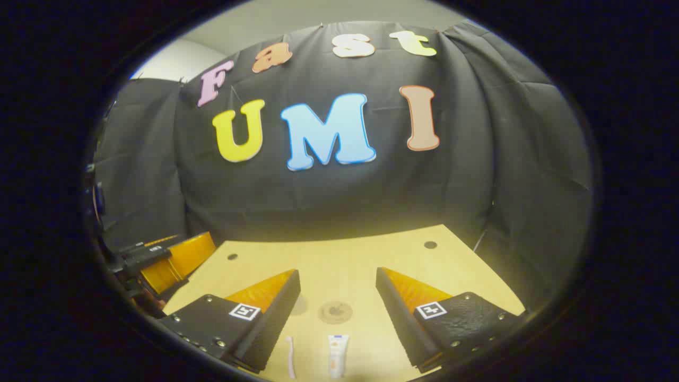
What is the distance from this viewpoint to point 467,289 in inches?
11.88

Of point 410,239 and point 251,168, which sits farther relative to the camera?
point 251,168

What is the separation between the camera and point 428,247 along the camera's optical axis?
1.761 ft

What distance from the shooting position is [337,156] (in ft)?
2.03

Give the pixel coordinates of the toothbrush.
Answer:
(290, 355)

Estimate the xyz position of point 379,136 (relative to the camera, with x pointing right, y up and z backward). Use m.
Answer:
(0.157, 0.287, -0.556)

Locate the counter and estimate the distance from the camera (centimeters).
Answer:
[350,254], 58.9 centimeters

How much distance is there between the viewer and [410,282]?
0.356 ft

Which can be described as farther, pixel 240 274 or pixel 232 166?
pixel 232 166

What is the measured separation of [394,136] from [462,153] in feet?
0.97

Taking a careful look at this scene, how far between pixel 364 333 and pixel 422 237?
46.8 cm

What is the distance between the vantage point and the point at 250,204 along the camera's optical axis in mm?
761

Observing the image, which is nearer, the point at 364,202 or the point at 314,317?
the point at 314,317

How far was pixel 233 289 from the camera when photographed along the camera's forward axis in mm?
431

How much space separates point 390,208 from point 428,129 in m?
0.38

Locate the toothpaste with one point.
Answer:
[337,354]

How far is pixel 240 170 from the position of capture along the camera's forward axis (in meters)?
0.72

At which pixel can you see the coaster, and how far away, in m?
(335, 312), 0.341 m

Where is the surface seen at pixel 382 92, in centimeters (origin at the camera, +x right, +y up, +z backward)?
(17.6, 47.7, -48.8)

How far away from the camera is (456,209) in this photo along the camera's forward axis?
24.31 inches

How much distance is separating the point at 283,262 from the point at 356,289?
11.73 inches
